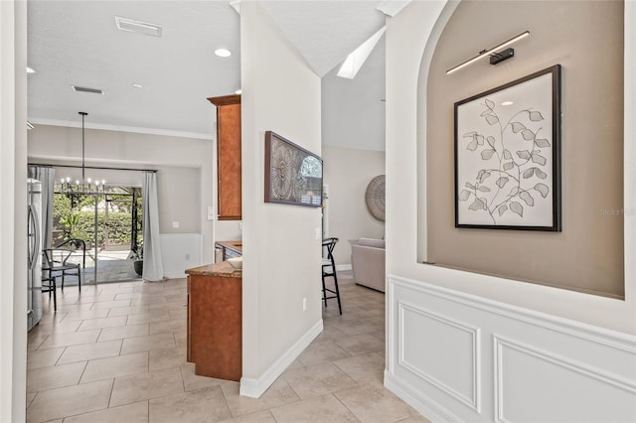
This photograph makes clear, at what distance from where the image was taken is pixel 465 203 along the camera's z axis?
2061mm

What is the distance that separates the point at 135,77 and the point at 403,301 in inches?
149

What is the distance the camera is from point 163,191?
23.0ft

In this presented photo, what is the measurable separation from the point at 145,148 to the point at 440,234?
581cm

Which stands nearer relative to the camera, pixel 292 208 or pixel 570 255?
pixel 570 255

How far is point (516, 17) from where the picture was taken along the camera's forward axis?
179 cm

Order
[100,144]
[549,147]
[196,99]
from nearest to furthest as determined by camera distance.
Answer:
[549,147] → [196,99] → [100,144]

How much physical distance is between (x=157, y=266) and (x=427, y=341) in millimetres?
5758

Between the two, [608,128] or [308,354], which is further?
[308,354]

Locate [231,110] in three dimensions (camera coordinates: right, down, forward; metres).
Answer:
(-0.69, -0.80, 2.81)

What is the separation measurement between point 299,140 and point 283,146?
1.64ft

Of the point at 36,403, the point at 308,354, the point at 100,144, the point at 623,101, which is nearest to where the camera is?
the point at 623,101

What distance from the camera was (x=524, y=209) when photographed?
175 cm

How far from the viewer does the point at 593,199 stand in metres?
1.49

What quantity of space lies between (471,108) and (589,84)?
23.2 inches

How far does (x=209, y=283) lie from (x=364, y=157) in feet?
20.4

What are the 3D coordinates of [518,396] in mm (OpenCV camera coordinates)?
(947, 877, 1679)

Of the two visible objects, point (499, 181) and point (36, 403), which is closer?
point (499, 181)

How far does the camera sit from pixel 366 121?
6285 mm

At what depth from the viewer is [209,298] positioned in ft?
8.91

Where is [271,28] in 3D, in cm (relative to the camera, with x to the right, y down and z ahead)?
(-35, -140, 272)

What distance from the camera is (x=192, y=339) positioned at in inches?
110

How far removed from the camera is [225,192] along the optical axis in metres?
2.78
